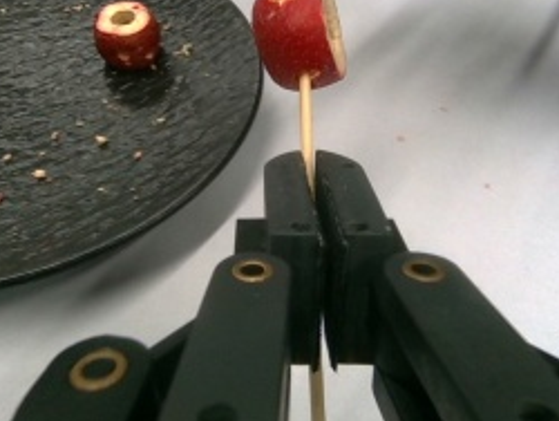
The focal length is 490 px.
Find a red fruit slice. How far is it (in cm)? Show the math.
Pixel: (126, 23)
Edge pixels: (127, 1), (127, 68)
Size in pixels = 68 - 1 = 67 px
True size ≈ 3.1 cm
Depth = focal length * true size / size in pixels = 490 * 3.1 / 67 = 22.7 cm
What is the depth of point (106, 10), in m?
0.22
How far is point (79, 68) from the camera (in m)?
0.22
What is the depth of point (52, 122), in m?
0.20
